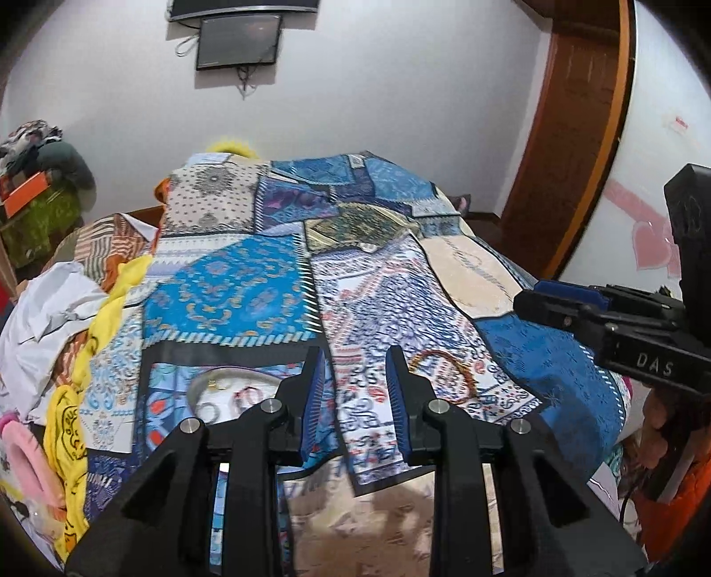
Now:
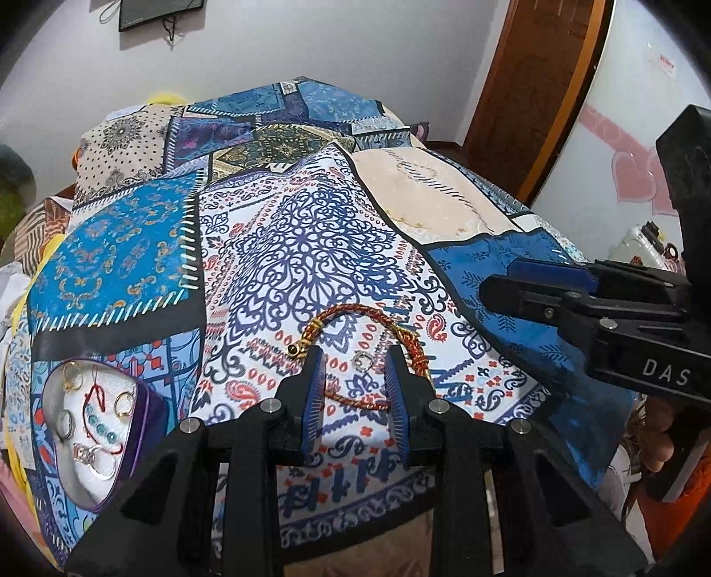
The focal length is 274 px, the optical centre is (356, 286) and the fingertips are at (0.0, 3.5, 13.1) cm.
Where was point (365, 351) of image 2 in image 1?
[441, 375]
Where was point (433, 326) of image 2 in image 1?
[477, 365]
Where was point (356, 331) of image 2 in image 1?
[437, 365]
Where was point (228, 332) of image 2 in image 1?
[366, 359]
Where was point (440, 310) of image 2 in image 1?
[482, 357]
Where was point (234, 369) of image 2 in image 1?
[372, 380]
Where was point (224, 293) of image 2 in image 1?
[346, 337]
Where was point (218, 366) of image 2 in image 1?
[361, 378]
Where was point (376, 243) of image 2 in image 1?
[445, 315]
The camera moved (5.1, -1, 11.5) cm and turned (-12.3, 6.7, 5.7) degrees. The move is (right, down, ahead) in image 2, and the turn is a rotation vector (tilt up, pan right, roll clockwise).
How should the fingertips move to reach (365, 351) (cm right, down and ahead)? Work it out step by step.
Same point in image 1: (441, 375)
Lens distortion: too large to triangulate
Depth by eye ≈ 13.6 cm
Right of the camera = (x - centre x) × depth / focal length = (365 - 356) × 13.6 / 274 = 0.4 cm
Down from the camera = (y - centre y) × depth / focal length = (351 - 286) × 13.6 / 274 = 3.2 cm
Offset = (right, down, depth) - fingertips = (0.4, 3.2, 13.6) - (0.0, 3.5, 13.1) = (0.4, -0.3, 0.5) cm
Between the fingers? maybe
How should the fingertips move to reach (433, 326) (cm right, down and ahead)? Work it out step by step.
Same point in image 1: (477, 365)
Lens distortion: too large to triangulate
Depth by eye ≈ 15.0 cm
Right of the camera ≈ 4.4 cm
Down from the camera ≈ 2.3 cm
Offset = (right, down, depth) - fingertips = (4.4, 2.3, 15.0) - (0.0, 3.5, 13.1) = (4.4, -1.2, 1.9) cm
Between the fingers? no
